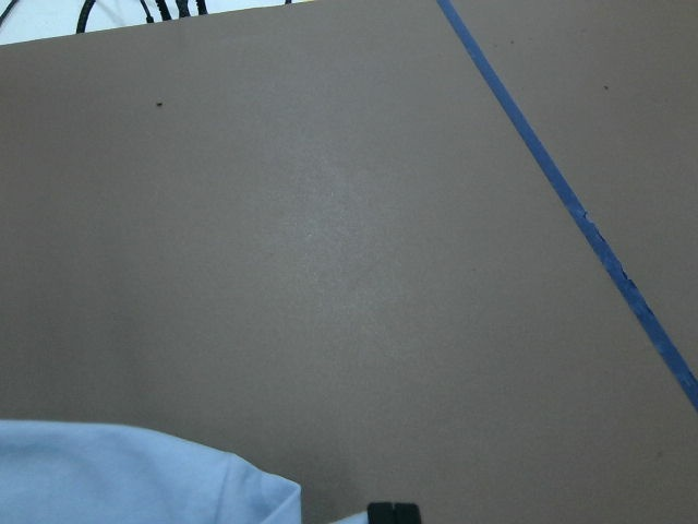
[request] The surface at (441,68) vs the surface at (96,371), which is nearer the lens?
[reply] The surface at (96,371) is closer.
[request] Of the surface at (550,485) and the surface at (408,262), which one is farther from the camera?
[reply] That's the surface at (408,262).
[request] Compute the norm of the vector from the surface at (278,187) to the surface at (441,68).
[reply] I get 14.9 cm.
[request] Please tell me the depth of the surface at (428,143) as seen from the camera.
[reply] Depth: 31.0 cm.
[request] Can you tell me whether the surface at (278,187) or the surface at (149,37) is closer to the camera?
[reply] I'd say the surface at (278,187).
[request] What distance separates the surface at (550,485) from the surface at (149,37)?
[reply] Roughly 35.1 cm in a straight line.
